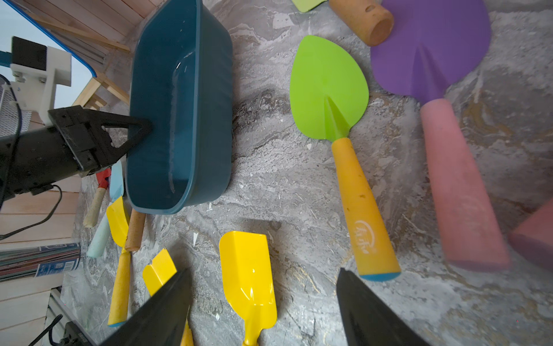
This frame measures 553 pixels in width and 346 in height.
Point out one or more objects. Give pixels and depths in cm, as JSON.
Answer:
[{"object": "green shovel", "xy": [329, 90], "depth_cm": 19.4}]

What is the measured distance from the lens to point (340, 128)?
18.0 cm

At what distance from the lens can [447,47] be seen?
0.146m

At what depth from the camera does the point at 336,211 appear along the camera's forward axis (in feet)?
0.588

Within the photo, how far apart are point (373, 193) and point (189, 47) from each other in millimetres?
333

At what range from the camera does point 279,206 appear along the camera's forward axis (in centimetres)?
21.1

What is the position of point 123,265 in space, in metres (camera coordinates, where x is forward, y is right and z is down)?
(0.346, -0.254, 0.158)

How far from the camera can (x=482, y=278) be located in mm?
125

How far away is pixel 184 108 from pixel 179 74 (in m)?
0.061

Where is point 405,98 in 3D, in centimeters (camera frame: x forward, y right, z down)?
(16.3, 11.8, -5.7)

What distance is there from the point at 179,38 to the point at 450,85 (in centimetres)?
33.7

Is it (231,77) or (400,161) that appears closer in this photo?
(400,161)

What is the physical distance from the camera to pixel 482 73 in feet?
0.455

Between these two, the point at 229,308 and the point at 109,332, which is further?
the point at 109,332

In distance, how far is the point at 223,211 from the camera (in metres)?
0.256

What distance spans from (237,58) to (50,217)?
755mm

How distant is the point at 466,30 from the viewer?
5.51 inches

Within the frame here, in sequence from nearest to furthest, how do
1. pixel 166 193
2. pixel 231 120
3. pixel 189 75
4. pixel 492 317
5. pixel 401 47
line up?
pixel 492 317
pixel 401 47
pixel 231 120
pixel 166 193
pixel 189 75
